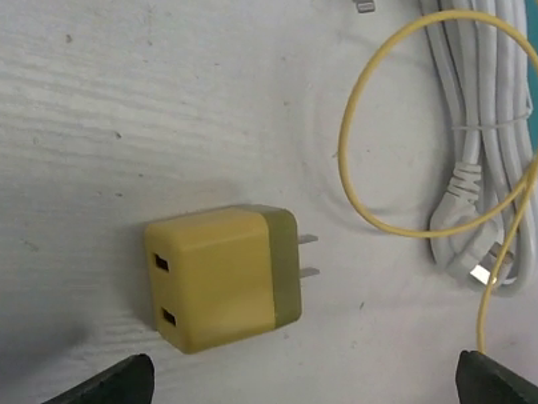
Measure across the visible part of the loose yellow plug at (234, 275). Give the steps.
True span ≈ 4.9 cm
Endpoints: (150, 289), (299, 265)
Span in the image = √((299 - 150)² + (289 - 265)²) = 151 px
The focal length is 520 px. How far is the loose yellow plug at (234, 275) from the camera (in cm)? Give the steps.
Depth = focal length · true span / span in the image = 520 · 4.9 / 151 = 16.9 cm
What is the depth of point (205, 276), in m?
0.155
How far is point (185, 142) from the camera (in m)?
0.170
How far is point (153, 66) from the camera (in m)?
0.158
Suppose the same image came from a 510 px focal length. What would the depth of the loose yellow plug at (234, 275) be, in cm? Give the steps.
Depth = focal length · true span / span in the image = 510 · 4.9 / 151 = 16.5 cm
